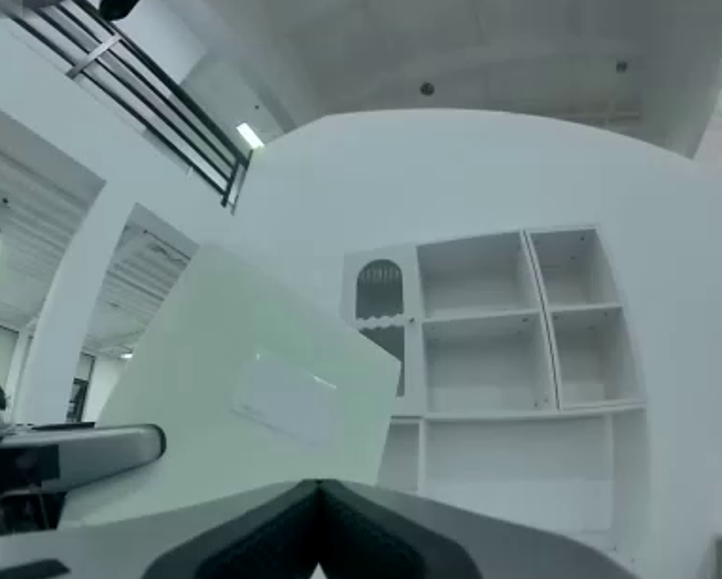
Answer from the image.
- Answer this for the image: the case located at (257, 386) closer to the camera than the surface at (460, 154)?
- Yes
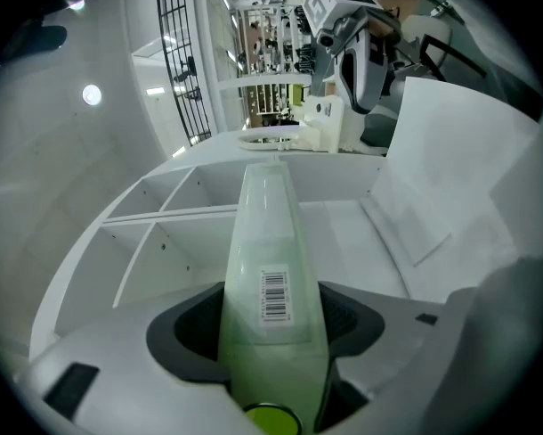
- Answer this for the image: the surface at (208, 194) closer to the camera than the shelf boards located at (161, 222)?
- No
